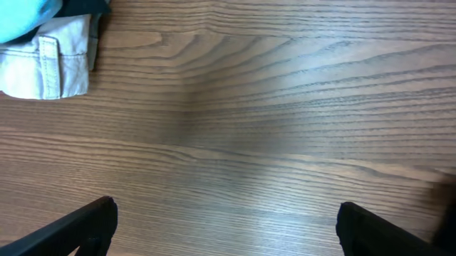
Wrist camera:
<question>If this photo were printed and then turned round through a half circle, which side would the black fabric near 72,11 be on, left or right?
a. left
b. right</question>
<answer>b</answer>
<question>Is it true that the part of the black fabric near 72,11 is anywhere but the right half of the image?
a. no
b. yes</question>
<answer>b</answer>
